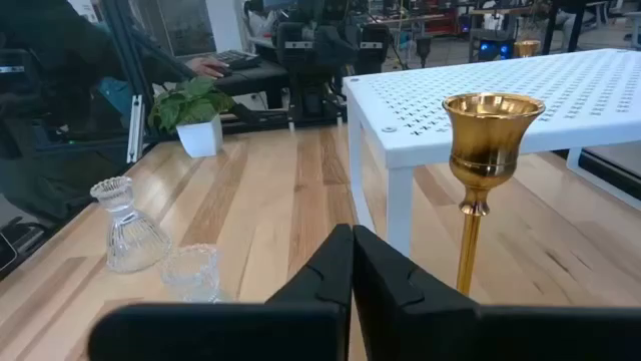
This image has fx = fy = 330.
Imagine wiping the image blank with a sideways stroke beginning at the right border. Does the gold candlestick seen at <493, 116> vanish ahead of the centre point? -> yes
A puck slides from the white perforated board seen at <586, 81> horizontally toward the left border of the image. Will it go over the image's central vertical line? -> yes
